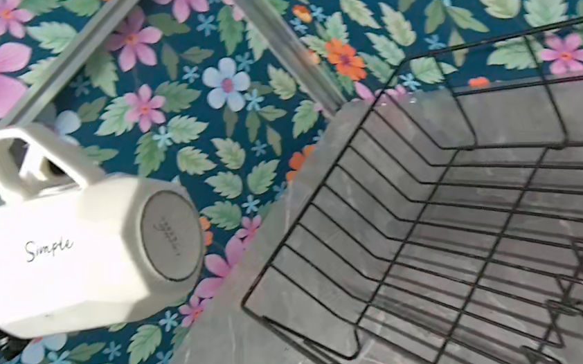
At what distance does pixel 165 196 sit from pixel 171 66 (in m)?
0.631

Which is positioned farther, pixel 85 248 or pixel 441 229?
pixel 441 229

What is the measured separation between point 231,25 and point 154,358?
585mm

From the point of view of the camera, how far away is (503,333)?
38.0 cm

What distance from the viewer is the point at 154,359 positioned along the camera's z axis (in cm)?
83.6

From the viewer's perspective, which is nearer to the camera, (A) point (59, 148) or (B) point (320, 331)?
(A) point (59, 148)

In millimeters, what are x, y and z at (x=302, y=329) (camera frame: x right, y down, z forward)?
(17, 174, 568)

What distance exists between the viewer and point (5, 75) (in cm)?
71.4

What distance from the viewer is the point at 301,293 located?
61.8 centimetres

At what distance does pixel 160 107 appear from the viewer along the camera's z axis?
32.46 inches

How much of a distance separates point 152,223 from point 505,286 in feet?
1.052

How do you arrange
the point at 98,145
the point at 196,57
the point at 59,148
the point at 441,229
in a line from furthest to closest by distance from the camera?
1. the point at 196,57
2. the point at 98,145
3. the point at 441,229
4. the point at 59,148

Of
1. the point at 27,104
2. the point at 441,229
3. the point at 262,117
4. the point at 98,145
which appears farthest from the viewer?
the point at 262,117

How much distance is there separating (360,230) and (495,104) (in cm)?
22.2

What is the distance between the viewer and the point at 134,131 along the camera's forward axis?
805 mm

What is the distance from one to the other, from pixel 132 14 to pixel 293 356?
1.898 ft

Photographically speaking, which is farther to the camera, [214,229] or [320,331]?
[214,229]

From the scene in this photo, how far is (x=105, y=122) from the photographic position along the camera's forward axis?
784mm

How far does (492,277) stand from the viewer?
1.383 feet

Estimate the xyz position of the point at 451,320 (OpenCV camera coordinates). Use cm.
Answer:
(15.1, 12.3, 42.4)

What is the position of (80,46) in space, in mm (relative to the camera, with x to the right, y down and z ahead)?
(-316, -190, 732)

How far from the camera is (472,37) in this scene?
24.14 inches

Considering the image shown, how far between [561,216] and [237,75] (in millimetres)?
638
